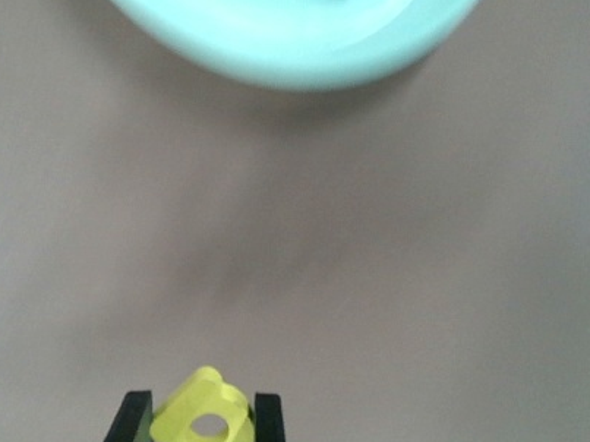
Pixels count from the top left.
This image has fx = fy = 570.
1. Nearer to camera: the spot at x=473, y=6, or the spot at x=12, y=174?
The spot at x=12, y=174.
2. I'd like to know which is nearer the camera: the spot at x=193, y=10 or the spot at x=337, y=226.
The spot at x=193, y=10.
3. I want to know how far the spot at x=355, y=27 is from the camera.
24.3 cm.
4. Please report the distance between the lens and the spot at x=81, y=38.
21.3 cm.
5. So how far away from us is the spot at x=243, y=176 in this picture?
24.0 cm.
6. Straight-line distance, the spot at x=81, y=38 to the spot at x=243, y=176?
8.5 cm.
